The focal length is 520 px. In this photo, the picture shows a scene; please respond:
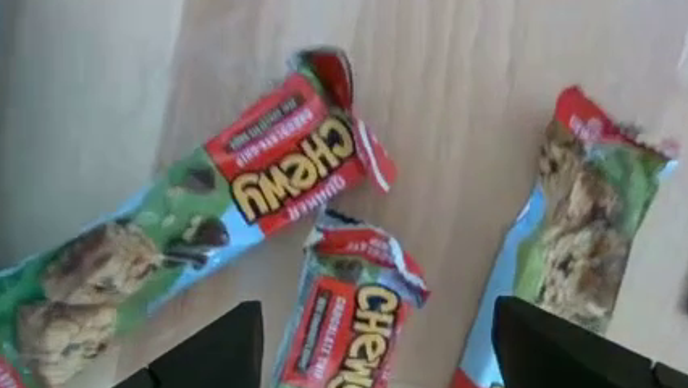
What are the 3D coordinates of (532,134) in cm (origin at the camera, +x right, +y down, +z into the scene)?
(5.0, -1.6, 14.2)

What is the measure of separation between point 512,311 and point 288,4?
93 millimetres

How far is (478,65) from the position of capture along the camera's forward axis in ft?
0.460

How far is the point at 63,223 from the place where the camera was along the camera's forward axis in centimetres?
13.8

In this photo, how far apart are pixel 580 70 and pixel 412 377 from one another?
0.094 meters

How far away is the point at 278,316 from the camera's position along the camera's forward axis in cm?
14.2

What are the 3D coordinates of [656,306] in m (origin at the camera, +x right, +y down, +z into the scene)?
(0.087, 0.032, 0.147)

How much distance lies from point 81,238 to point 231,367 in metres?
0.063

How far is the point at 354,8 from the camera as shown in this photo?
138 millimetres

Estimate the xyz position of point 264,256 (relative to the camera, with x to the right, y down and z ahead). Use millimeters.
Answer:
(-22, 17, 140)

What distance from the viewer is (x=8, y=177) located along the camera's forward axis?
136 millimetres

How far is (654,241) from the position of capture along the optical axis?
14.5 cm

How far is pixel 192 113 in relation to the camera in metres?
0.137

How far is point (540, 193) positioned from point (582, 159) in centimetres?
1.3

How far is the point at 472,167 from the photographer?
0.142 m

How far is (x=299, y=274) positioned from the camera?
142 millimetres

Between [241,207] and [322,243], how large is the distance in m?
0.022

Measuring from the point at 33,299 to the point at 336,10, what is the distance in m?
0.104
